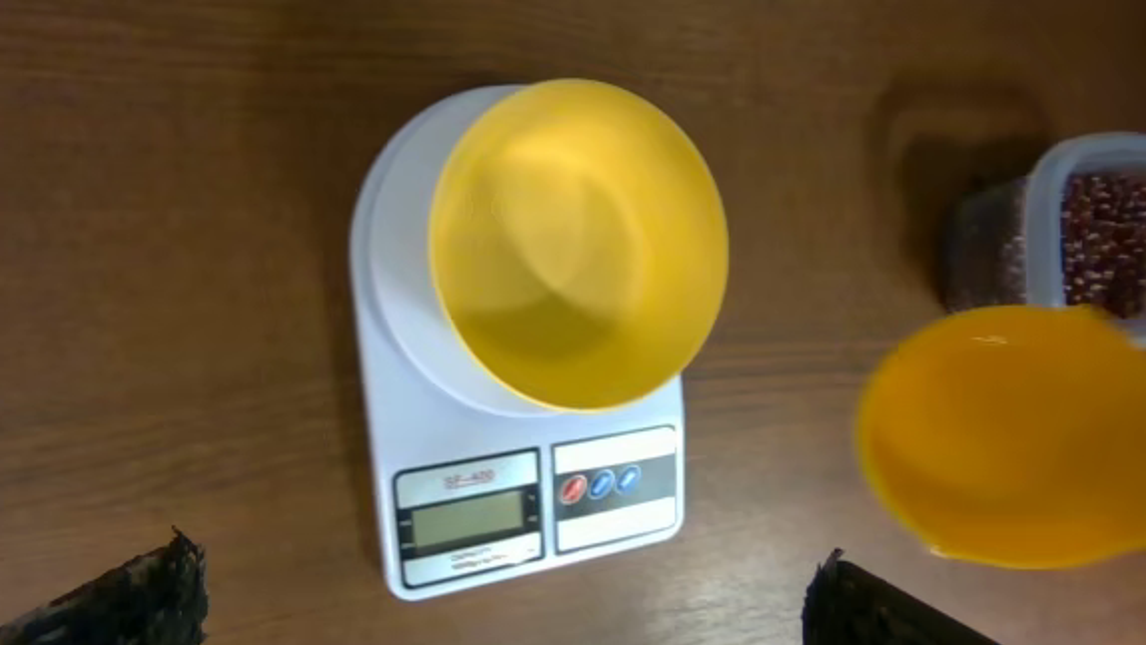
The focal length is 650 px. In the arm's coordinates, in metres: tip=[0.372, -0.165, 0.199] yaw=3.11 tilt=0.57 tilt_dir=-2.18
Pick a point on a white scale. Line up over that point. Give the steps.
White scale: at (522, 490)
Going straight down, the gripper lands at: (359, 439)
Error right in the picture ≈ 0.072 m
Error up in the picture ≈ -0.023 m
Picture right, in the arm's axes = (cos(yaw), sin(yaw)) = (cos(3.11), sin(3.11)) = (-1.000, 0.032)
Picture up, in the arm's axes = (-sin(yaw), cos(yaw)) = (-0.032, -1.000)
Move = error right × picture right + error up × picture up = 0.072 × (-1.000, 0.032) + (-0.023) × (-0.032, -1.000) = (-0.071, 0.025) m
Target = tip + move = (0.372, -0.165) + (-0.071, 0.025) = (0.301, -0.140) m
Length of the move = √((-0.071)² + 0.025²) = 0.075 m
Lined up before the move (within 0.02 m)? 0.075 ≥ 0.02, so no
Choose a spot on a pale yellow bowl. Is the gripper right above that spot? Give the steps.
Pale yellow bowl: at (579, 228)
Going straight down, the gripper lands at: (359, 439)
Error right in the picture ≈ 0.087 m
Error up in the picture ≈ 0.094 m
Picture right, in the arm's axes = (cos(yaw), sin(yaw)) = (cos(3.11), sin(3.11)) = (-1.000, 0.032)
Picture up, in the arm's axes = (-sin(yaw), cos(yaw)) = (-0.032, -1.000)
Move = error right × picture right + error up × picture up = 0.087 × (-1.000, 0.032) + 0.094 × (-0.032, -1.000) = (-0.090, -0.091) m
Target = tip + move = (0.372, -0.165) + (-0.090, -0.091) = (0.282, -0.256) m
Length of the move = √((-0.090)² + (-0.091)²) = 0.128 m
Lined up (within 0.02 m)? 0.128 ≥ 0.02, so no
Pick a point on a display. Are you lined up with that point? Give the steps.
Display: at (482, 516)
Going straight down, the gripper lands at: (359, 439)
Error right in the picture ≈ 0.053 m
Error up in the picture ≈ -0.034 m
Picture right, in the arm's axes = (cos(yaw), sin(yaw)) = (cos(3.11), sin(3.11)) = (-1.000, 0.032)
Picture up, in the arm's axes = (-sin(yaw), cos(yaw)) = (-0.032, -1.000)
Move = error right × picture right + error up × picture up = 0.053 × (-1.000, 0.032) + (-0.034) × (-0.032, -1.000) = (-0.052, 0.036) m
Target = tip + move = (0.372, -0.165) + (-0.052, 0.036) = (0.320, -0.129) m
Length of the move = √((-0.052)² + 0.036²) = 0.063 m
Lined up (within 0.02 m)? 0.063 ≥ 0.02, so no
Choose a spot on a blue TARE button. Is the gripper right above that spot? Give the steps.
Blue TARE button: at (601, 486)
Going straight down, the gripper lands at: (359, 439)
Error right in the picture ≈ 0.113 m
Error up in the picture ≈ -0.022 m
Picture right, in the arm's axes = (cos(yaw), sin(yaw)) = (cos(3.11), sin(3.11)) = (-1.000, 0.032)
Picture up, in the arm's axes = (-sin(yaw), cos(yaw)) = (-0.032, -1.000)
Move = error right × picture right + error up × picture up = 0.113 × (-1.000, 0.032) + (-0.022) × (-0.032, -1.000) = (-0.112, 0.026) m
Target = tip + move = (0.372, -0.165) + (-0.112, 0.026) = (0.260, -0.139) m
Length of the move = √((-0.112)² + 0.026²) = 0.115 m
Lined up (within 0.02 m)? 0.115 ≥ 0.02, so no
